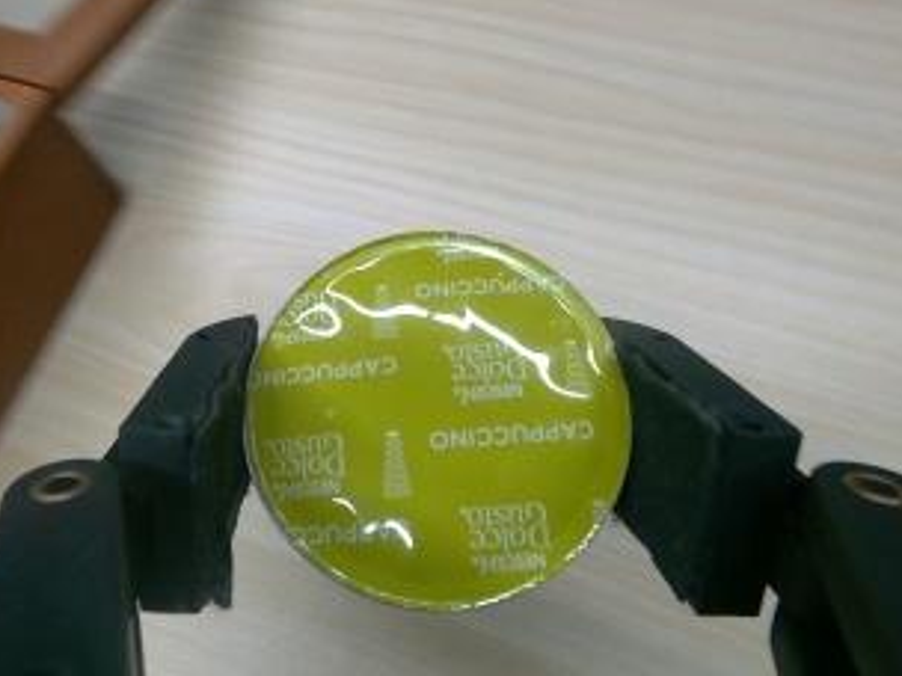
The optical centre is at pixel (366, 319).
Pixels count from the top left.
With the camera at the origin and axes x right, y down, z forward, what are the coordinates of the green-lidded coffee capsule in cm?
0.9, 1.0, 7.8
